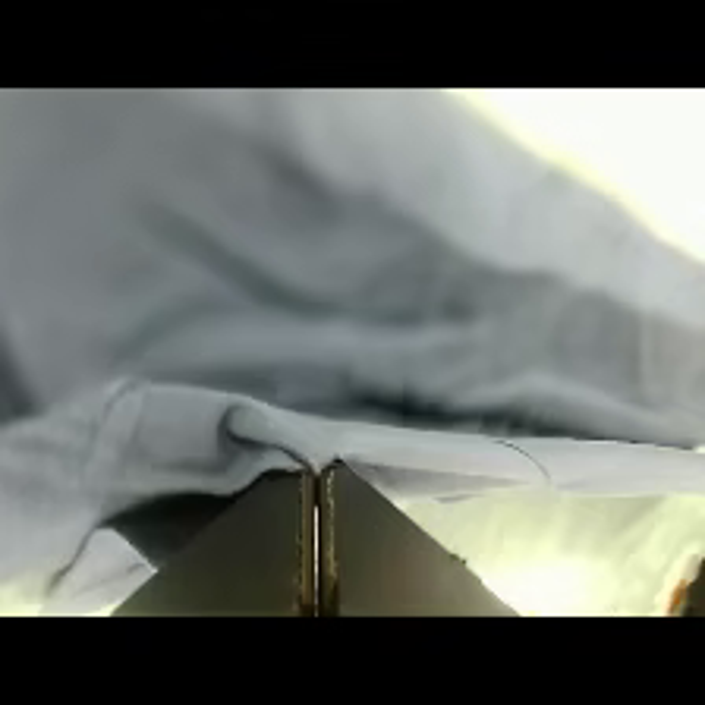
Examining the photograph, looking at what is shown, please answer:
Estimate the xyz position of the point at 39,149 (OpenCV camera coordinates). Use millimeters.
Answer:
(-84, -62, 219)

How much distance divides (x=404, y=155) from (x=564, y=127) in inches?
4.77

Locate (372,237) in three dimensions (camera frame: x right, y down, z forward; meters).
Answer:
(0.019, -0.053, 0.318)

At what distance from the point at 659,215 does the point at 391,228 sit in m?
0.245

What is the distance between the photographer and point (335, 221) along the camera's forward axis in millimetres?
302

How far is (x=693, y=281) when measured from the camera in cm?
53.8

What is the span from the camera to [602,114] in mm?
409

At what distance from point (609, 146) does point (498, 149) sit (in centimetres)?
10.2

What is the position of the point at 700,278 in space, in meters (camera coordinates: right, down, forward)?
(0.267, -0.062, 0.544)

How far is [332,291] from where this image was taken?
31.2 centimetres

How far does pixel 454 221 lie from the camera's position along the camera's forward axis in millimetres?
349

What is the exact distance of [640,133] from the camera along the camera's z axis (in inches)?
17.34

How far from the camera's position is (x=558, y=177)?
39.6 centimetres

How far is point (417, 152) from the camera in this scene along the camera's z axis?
320mm

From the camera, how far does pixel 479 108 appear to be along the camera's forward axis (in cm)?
34.1
